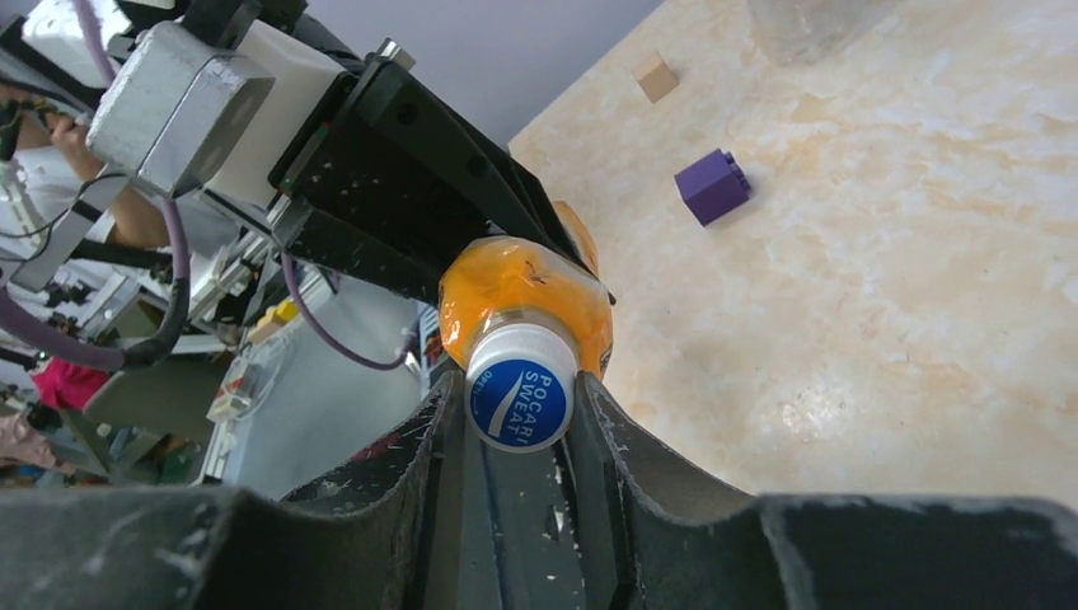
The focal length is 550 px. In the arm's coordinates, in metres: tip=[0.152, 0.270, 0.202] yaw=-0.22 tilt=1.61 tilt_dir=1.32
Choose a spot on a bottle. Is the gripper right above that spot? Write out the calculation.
Bottle: pixel (525, 318)
Where the gripper would land: (524, 384)
Error right in the picture ≈ 0.004 m
Error up in the picture ≈ 0.019 m
Picture right, in the arm's axes = (cos(yaw), sin(yaw)) = (cos(-0.22), sin(-0.22)) = (0.976, -0.218)
Picture up, in the arm's axes = (-sin(yaw), cos(yaw)) = (0.218, 0.976)
Move = error right · picture right + error up · picture up = 0.004 · (0.976, -0.218) + 0.019 · (0.218, 0.976) = (0.008, 0.018) m
Goal = tip + move = (0.152, 0.270) + (0.008, 0.018) = (0.160, 0.288) m
Distance to move = √(0.008² + 0.018²) = 0.01970 m
Lined up (within 0.02 m)? 0.01970 < 0.02, so yes
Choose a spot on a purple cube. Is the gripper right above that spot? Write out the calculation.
Purple cube: pixel (712, 184)
Where the gripper would land: (524, 384)
Error right in the picture ≈ 0.040 m
Error up in the picture ≈ 0.239 m
Picture right, in the arm's axes = (cos(yaw), sin(yaw)) = (cos(-0.22), sin(-0.22)) = (0.976, -0.218)
Picture up, in the arm's axes = (-sin(yaw), cos(yaw)) = (0.218, 0.976)
Move = error right · picture right + error up · picture up = 0.040 · (0.976, -0.218) + 0.239 · (0.218, 0.976) = (0.091, 0.225) m
Goal = tip + move = (0.152, 0.270) + (0.091, 0.225) = (0.243, 0.495) m
Distance to move = √(0.091² + 0.225²) = 0.243 m
Lined up (within 0.02 m)? 0.243 ≥ 0.02, so no
